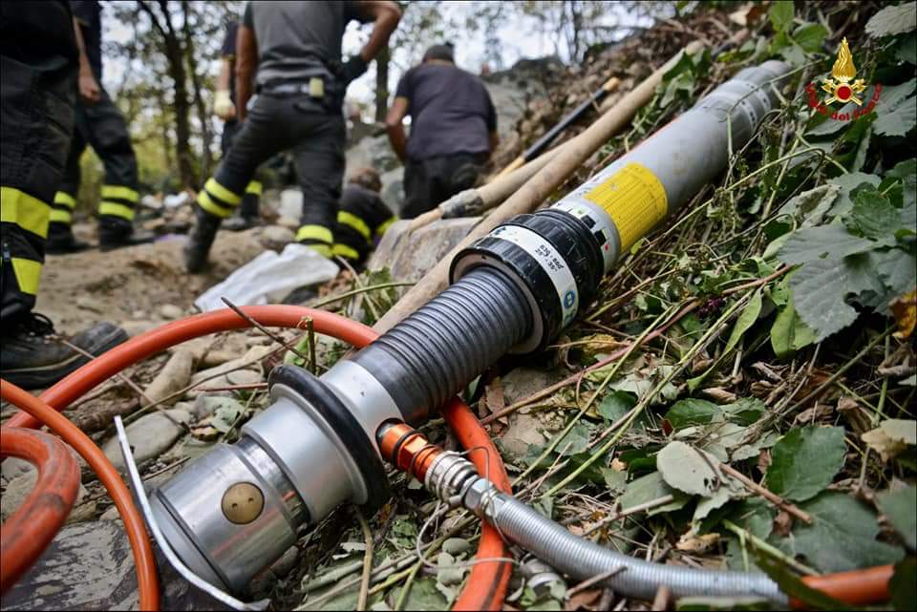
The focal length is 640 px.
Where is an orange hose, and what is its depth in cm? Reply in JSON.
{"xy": [852, 585], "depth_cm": 44.7}
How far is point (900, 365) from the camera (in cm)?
59.1
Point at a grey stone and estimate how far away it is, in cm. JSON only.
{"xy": [418, 246], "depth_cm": 118.4}
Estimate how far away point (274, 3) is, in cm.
174.8
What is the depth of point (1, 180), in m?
1.057
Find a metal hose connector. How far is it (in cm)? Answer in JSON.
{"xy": [576, 547], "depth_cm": 51.5}
